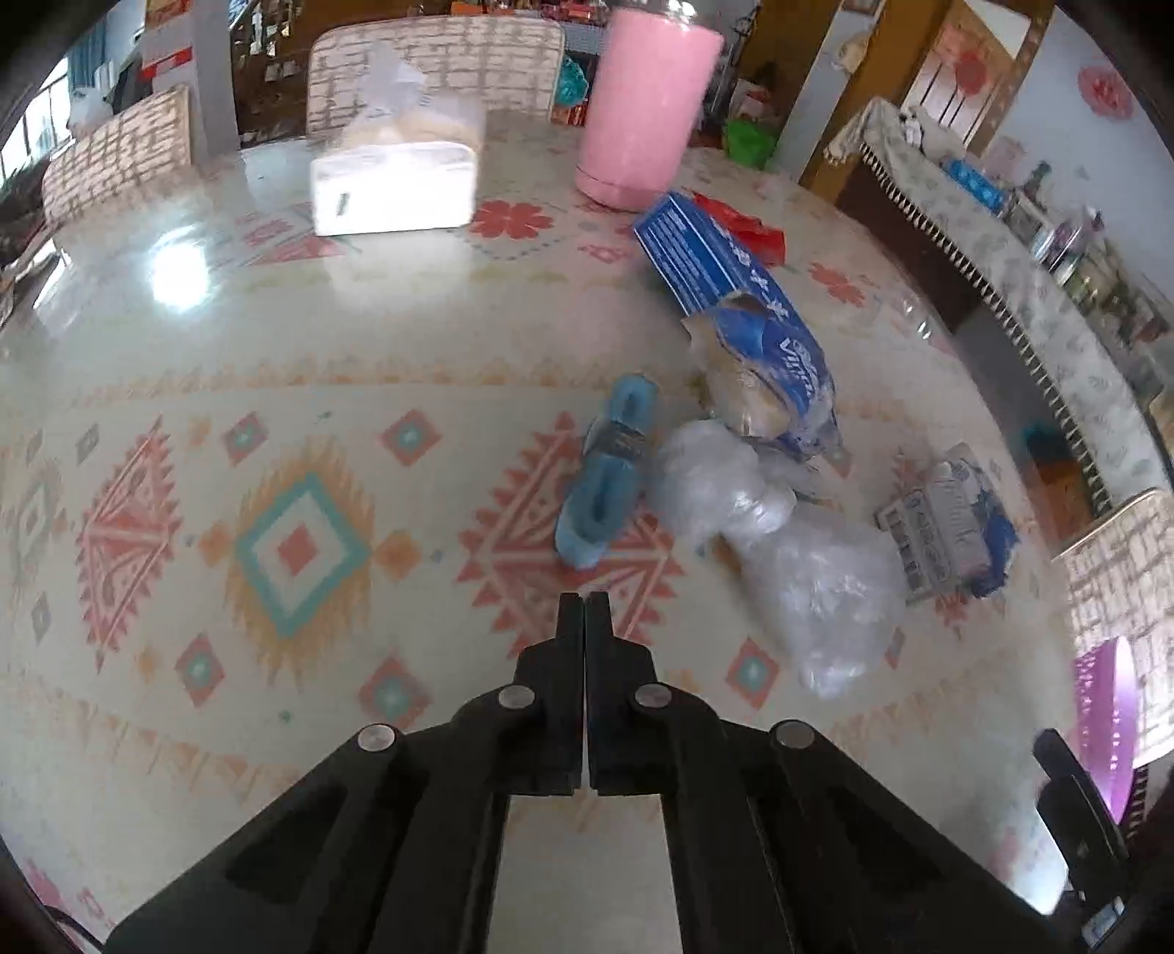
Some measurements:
- width (the flattened blue wrapper): 0.020 meters
- the patterned tabletop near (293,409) range from camera: 0.148 meters
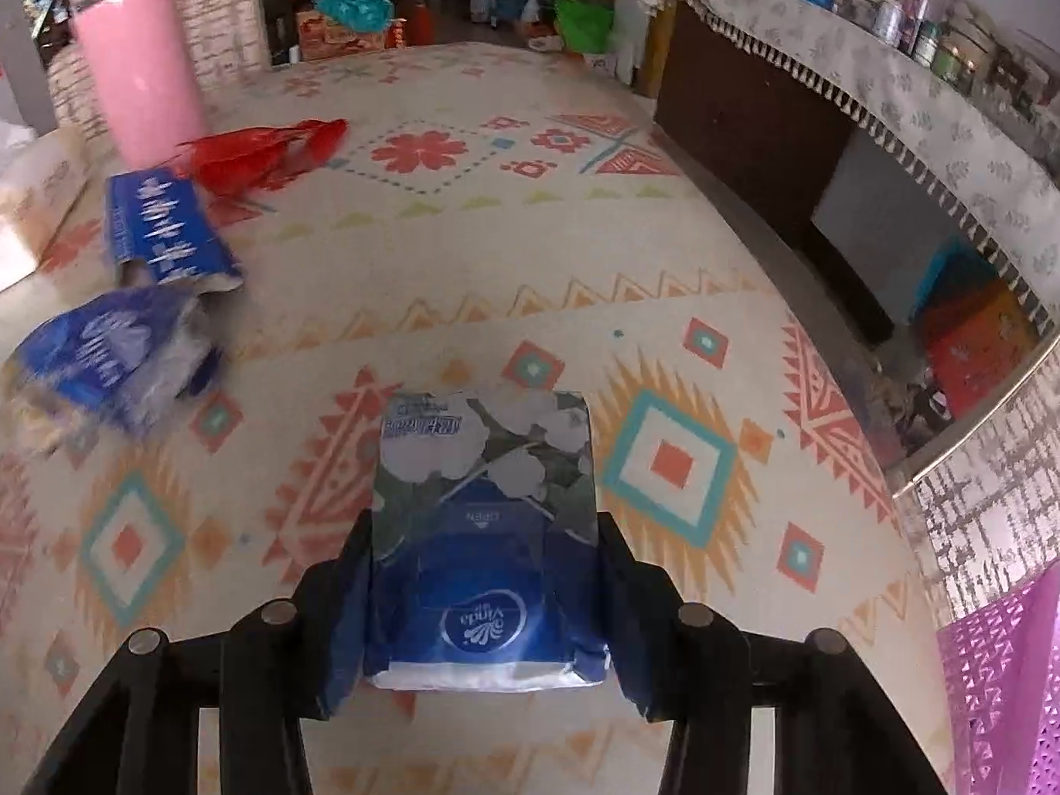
- width (the small blue tissue packet): 0.050 meters
- the red plastic bag range from camera: 0.224 meters
